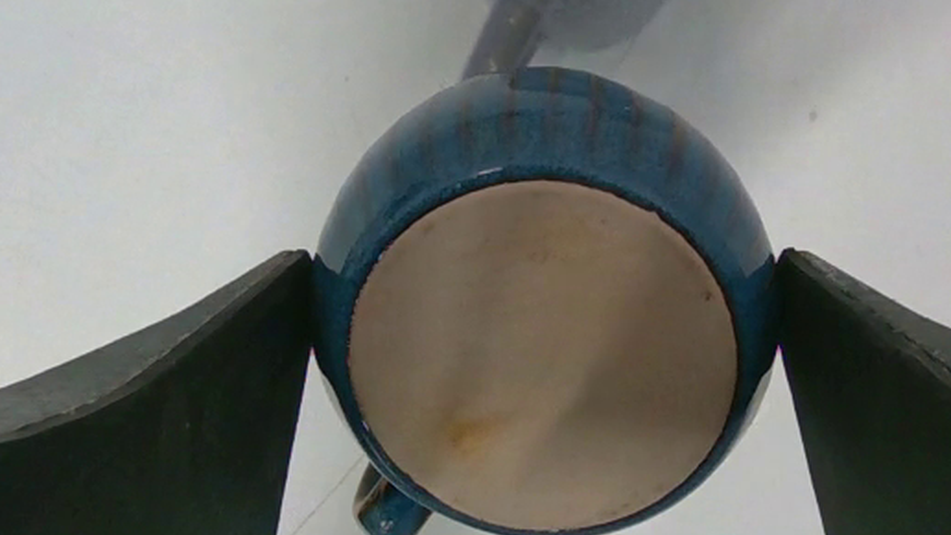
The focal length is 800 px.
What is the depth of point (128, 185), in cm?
27.5
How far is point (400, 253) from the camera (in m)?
0.12
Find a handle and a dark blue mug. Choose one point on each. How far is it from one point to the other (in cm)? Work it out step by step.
Handle: pixel (389, 513), depth ≈ 14.9 cm
Dark blue mug: pixel (546, 329), depth ≈ 12.2 cm
Gap across the image ≈ 5.0 cm
Depth gap = 14.9 − 12.2 = 2.7 cm
Total distance = √(gap across the image² + depth gap²) = √(5.0² + 2.7²) = 5.7 cm
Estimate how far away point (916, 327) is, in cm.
10.4
